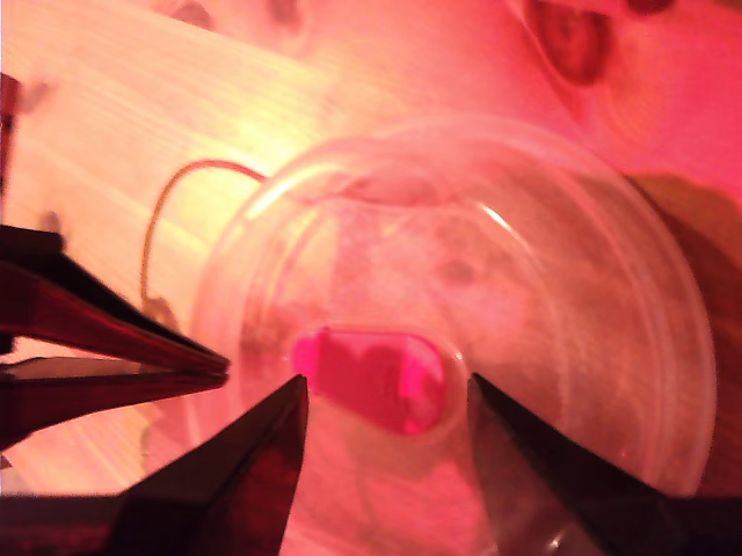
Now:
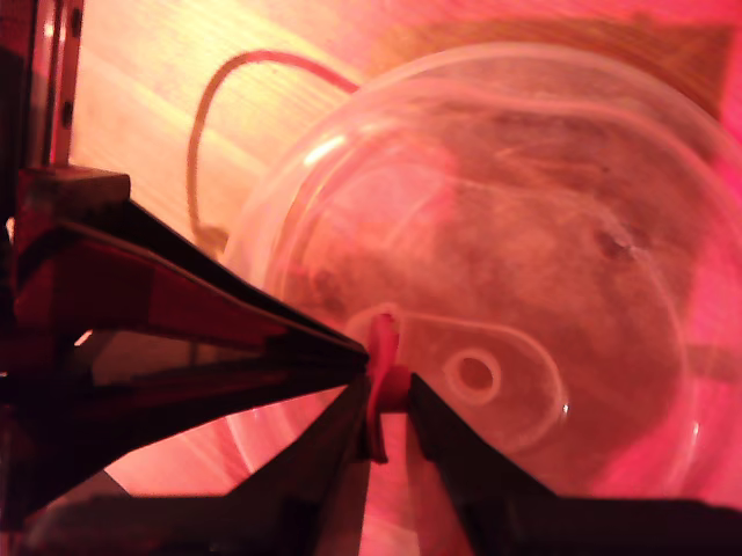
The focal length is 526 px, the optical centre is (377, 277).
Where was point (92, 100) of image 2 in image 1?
[80, 204]
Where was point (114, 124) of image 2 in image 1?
[94, 221]
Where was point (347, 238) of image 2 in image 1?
[262, 296]
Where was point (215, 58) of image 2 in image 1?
[168, 166]
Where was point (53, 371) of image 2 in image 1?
out of view
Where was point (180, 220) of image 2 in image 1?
[133, 289]
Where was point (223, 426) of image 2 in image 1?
hidden
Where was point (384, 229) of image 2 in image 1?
[290, 286]
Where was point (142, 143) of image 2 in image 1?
[113, 233]
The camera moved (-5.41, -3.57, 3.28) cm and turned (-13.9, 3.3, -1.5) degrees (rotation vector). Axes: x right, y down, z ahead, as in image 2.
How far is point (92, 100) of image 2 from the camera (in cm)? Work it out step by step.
In image 1: (80, 204)
Lens distortion: small
With the camera's turn undone = (80, 204) rotated by (13.9, -3.3, 1.5) degrees = (20, 52)
Shift in x = 20 - 92 = -72 px
Pixels from centre = 20 - 377 = -357 px
Depth = (focal length × move right - pixels from centre × move ahead) / shift = (526 × (-5.41) - (-357) × 3.28) / (-72) = (-2845.66 - (-1170.96)) / (-72) = -1674.7 / (-72) = 23.3 cm
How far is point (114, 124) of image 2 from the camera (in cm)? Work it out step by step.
In image 1: (94, 221)
Lens distortion: small
With the camera's turn undone = (94, 221) rotated by (13.9, -3.3, 1.5) degrees = (38, 72)
Shift in x = 38 - 114 = -76 px
Pixels from centre = 38 - 377 = -339 px
Depth = (focal length × move right - pixels from centre × move ahead) / shift = (526 × (-5.41) - (-339) × 3.28) / (-76) = (-2845.66 - (-1111.92)) / (-76) = -1733.74 / (-76) = 22.8 cm
